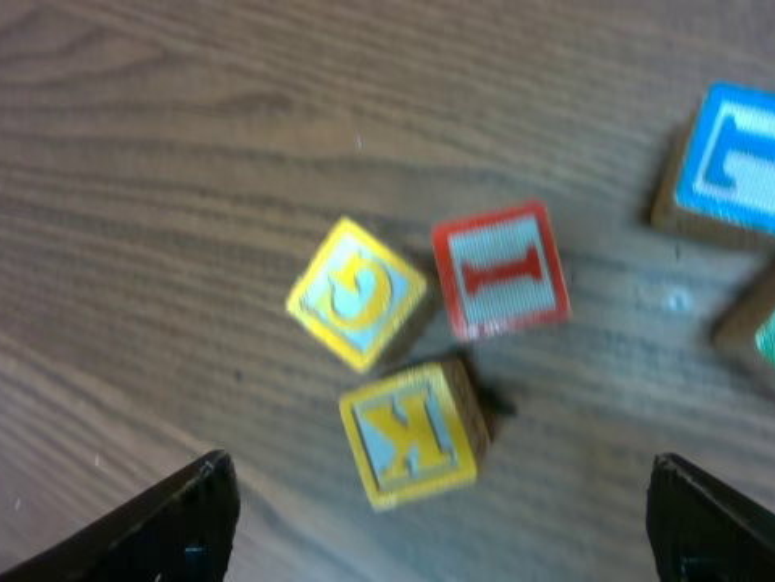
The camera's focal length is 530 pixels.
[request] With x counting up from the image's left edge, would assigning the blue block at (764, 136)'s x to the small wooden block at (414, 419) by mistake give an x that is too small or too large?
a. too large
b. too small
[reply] a
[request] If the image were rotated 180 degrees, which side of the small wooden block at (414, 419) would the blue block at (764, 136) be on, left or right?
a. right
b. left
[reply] b
